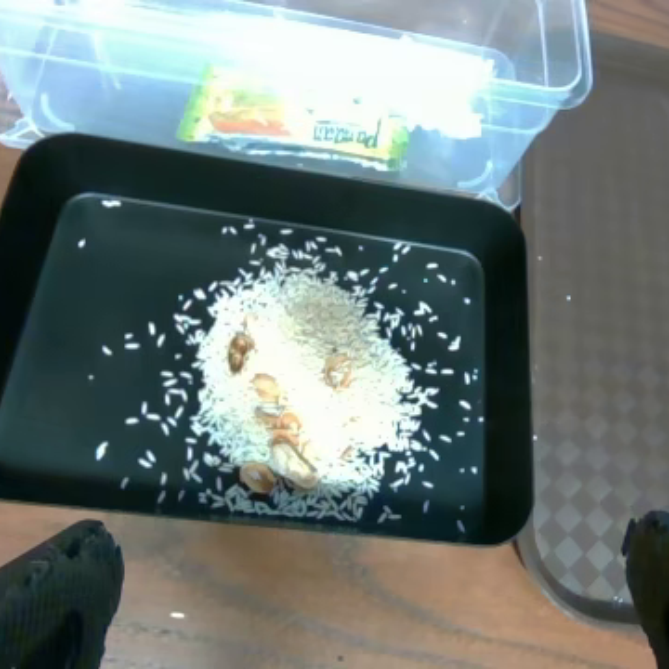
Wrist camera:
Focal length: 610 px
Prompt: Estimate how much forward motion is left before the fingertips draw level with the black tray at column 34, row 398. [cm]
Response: 18.2cm

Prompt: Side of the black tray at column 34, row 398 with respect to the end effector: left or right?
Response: left

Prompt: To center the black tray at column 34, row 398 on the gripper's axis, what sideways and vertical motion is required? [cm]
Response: 16.4cm left and 8.7cm down

